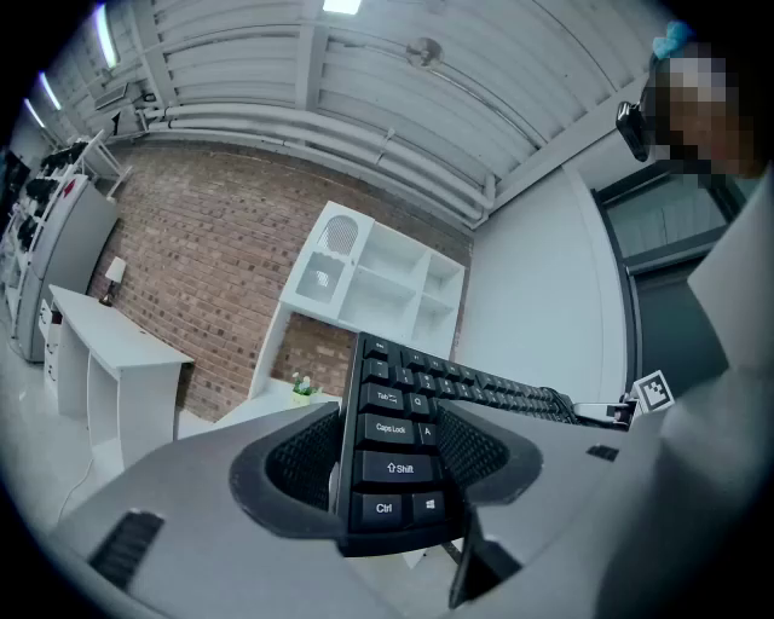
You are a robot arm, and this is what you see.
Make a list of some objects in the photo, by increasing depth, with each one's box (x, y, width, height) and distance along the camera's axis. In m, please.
1. white desk: [213, 378, 129, 51], 0.851 m
2. small green potted plant: [291, 372, 28, 35], 0.857 m
3. white shelf cabinet: [250, 202, 214, 196], 0.941 m

